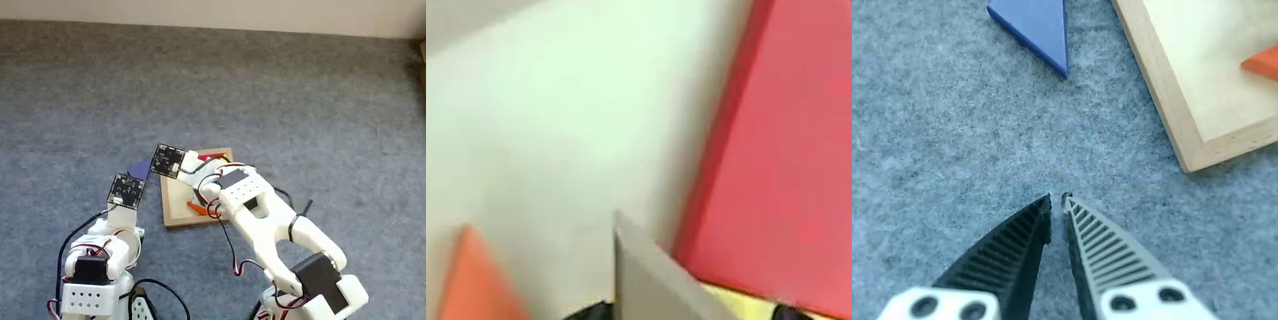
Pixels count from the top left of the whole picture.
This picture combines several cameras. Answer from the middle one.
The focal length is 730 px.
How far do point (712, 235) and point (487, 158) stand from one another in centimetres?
4.0

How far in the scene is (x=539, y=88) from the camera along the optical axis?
5.00 inches

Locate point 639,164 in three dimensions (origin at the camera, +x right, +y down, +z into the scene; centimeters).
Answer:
(0.0, 0.1, 13.0)

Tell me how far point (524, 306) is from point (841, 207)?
0.059 m

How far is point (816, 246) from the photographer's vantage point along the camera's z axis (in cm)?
13.0

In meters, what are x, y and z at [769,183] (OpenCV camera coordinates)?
(0.023, 0.004, 0.128)

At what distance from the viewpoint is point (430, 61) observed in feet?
0.404

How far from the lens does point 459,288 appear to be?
0.119 m

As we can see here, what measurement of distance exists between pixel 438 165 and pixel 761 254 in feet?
0.187

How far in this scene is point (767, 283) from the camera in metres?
0.129

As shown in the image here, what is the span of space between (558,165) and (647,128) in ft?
0.055

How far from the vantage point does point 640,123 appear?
13.0 cm

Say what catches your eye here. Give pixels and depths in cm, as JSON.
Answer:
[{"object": "red triangle", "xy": [826, 173], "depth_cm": 13.0}]

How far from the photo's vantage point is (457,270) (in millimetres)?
118

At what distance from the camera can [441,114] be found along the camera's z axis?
0.407ft
